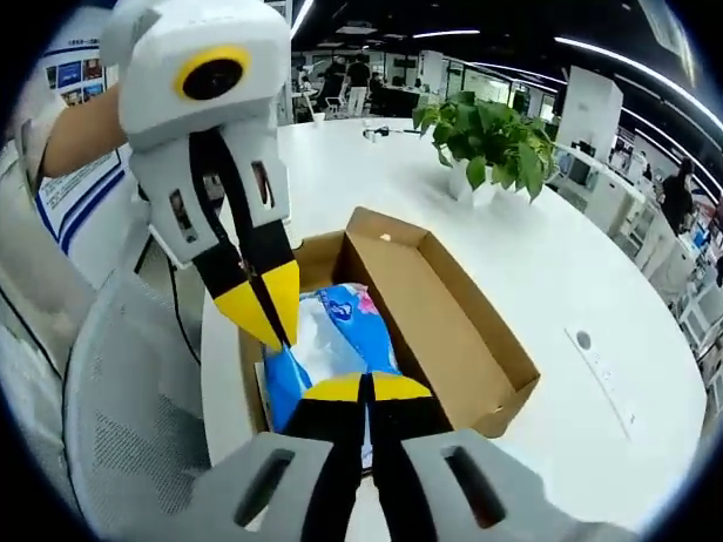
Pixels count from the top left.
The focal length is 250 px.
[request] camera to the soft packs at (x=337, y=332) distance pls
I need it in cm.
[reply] 15.3 cm.
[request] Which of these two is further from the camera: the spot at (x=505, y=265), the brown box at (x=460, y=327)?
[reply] The spot at (x=505, y=265).
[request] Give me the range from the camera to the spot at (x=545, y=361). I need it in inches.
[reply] 11.2 in.
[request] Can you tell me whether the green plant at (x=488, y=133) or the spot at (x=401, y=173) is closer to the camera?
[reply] The green plant at (x=488, y=133).
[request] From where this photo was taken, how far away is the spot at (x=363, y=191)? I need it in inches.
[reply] 24.6 in.
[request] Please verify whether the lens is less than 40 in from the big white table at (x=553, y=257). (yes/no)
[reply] Yes.
